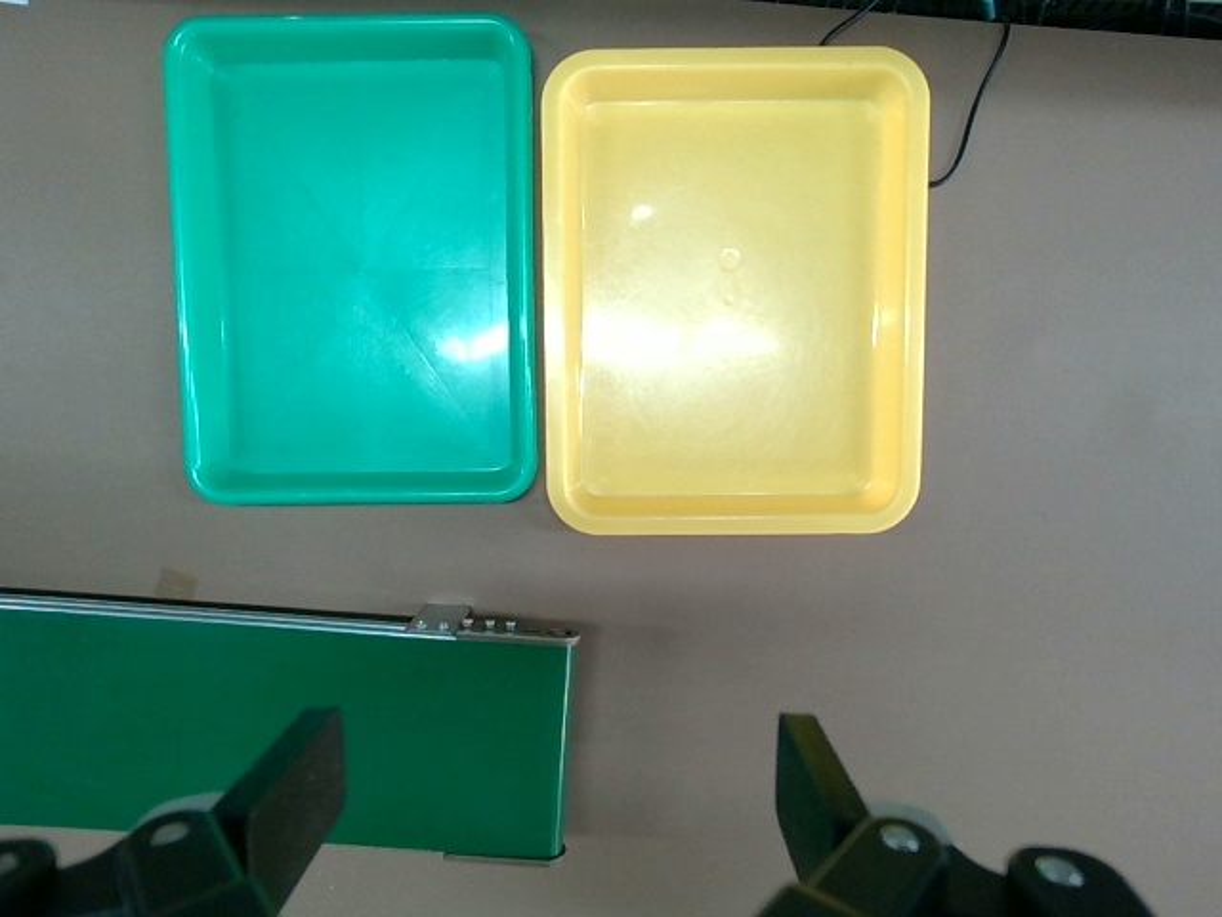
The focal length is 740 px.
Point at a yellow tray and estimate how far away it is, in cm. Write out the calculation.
Position in the image: (736, 195)
Edges: (735, 50), (735, 532)
Apparent size = 532 - 50 = 482 px
True size ≈ 33.2 cm
Distance from the camera = focal length · true size / apparent size = 740 · 33.2 / 482 = 51.0 cm
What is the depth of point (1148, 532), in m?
0.554
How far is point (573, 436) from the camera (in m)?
0.535
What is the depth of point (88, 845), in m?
0.566
